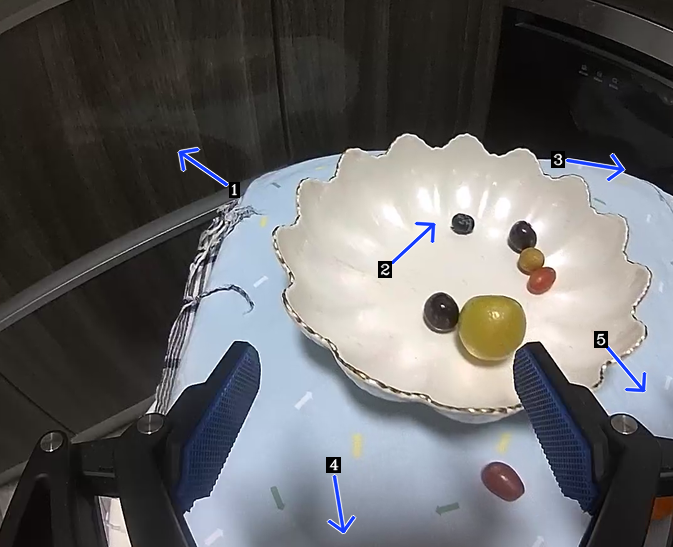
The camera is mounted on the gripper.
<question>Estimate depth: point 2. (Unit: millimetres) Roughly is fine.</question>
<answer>about 355 millimeters</answer>
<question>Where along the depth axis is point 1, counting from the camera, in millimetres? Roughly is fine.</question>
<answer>about 441 millimeters</answer>
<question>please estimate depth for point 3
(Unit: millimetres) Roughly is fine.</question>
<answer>about 468 millimeters</answer>
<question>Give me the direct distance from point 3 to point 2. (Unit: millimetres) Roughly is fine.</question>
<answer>about 391 millimeters</answer>
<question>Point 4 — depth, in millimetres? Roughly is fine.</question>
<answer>about 192 millimeters</answer>
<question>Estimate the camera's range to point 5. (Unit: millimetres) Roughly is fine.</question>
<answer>about 220 millimeters</answer>
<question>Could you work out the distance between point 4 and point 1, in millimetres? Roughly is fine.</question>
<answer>about 439 millimeters</answer>
